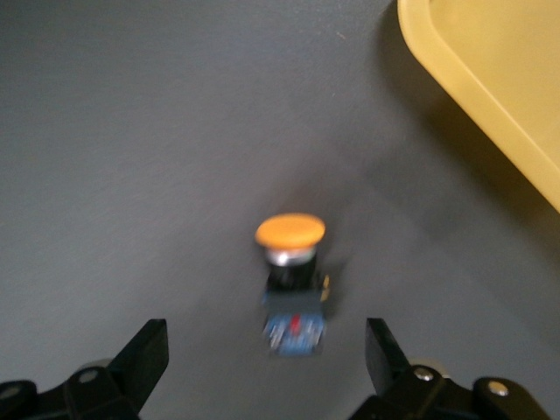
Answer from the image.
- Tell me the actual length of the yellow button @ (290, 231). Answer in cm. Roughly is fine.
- 4cm.
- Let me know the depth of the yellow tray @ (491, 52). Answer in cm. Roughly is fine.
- 19cm.
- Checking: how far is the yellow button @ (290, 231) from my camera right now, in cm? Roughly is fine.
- 19cm.
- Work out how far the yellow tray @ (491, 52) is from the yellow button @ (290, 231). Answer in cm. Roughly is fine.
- 15cm.
